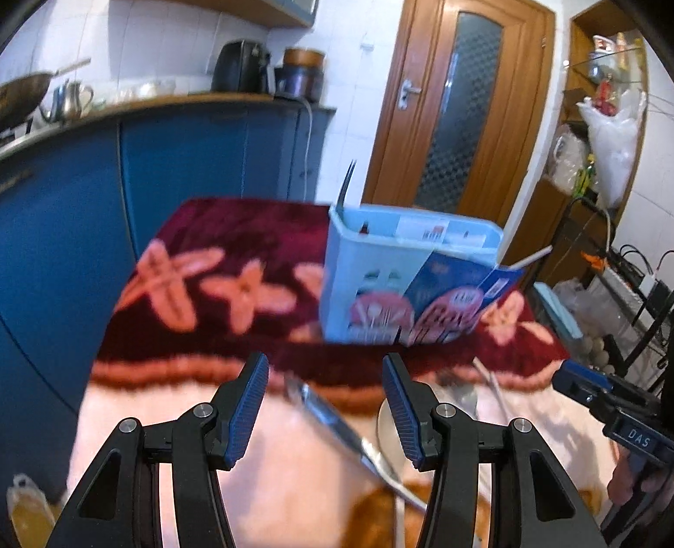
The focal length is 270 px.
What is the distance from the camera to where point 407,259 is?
0.192m

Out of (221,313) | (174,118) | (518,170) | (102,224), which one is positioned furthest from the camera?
(518,170)

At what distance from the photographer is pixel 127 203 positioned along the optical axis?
1.471ft

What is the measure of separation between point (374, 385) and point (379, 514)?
106 mm

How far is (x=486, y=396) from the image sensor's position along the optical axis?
210mm

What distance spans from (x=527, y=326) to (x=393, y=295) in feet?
0.857

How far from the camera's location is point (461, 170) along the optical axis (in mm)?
1297

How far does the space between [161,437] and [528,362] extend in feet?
1.159

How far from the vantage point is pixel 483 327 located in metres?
0.302

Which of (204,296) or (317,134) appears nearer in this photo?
(204,296)

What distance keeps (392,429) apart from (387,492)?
0.050m

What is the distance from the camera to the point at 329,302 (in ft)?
0.755

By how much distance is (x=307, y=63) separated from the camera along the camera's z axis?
3.470 feet

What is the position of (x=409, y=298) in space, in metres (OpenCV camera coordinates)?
(0.056, 0.018, 0.204)

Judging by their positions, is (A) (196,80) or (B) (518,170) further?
(B) (518,170)

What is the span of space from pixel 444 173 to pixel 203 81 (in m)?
1.346

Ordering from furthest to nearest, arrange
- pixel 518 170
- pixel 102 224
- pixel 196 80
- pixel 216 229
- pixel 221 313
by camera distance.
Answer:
pixel 518 170, pixel 196 80, pixel 102 224, pixel 216 229, pixel 221 313

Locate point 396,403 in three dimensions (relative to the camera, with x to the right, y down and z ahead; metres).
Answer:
(0.022, 0.048, 0.090)

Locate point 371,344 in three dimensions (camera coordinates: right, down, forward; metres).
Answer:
(0.033, 0.065, 0.244)

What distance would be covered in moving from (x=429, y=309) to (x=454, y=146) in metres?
1.378

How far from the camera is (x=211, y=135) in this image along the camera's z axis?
2.043 feet

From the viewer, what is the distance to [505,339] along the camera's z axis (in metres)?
0.279

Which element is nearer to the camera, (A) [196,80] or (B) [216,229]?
(B) [216,229]
